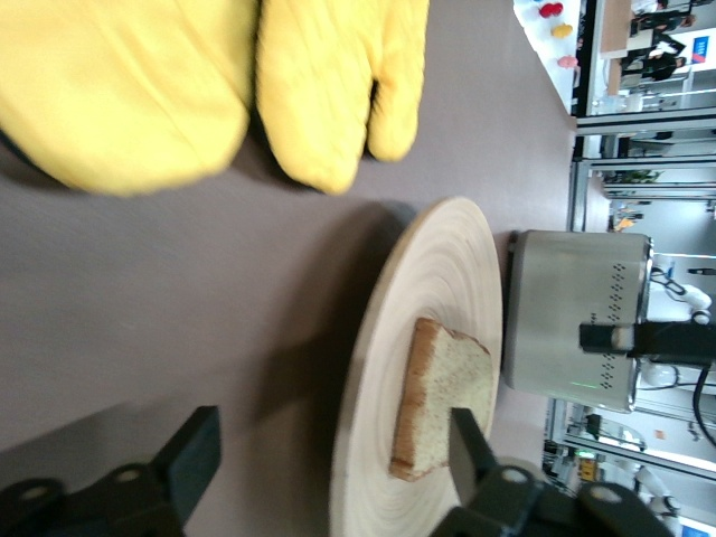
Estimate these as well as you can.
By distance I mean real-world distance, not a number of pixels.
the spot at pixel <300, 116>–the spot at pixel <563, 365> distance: 55.5 centimeters
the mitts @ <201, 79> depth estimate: 14.3 centimeters
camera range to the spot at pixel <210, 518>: 18.6 centimeters
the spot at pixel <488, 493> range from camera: 10.1 centimeters
